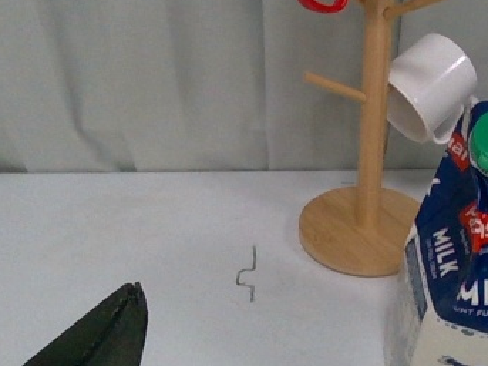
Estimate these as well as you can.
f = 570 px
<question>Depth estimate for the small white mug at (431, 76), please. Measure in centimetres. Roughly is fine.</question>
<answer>45 cm</answer>
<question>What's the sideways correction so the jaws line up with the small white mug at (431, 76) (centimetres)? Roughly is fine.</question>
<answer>right: 8 cm</answer>
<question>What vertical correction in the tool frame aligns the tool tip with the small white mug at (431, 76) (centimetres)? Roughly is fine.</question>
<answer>down: 9 cm</answer>
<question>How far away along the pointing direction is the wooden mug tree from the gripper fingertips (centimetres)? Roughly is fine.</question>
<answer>34 cm</answer>
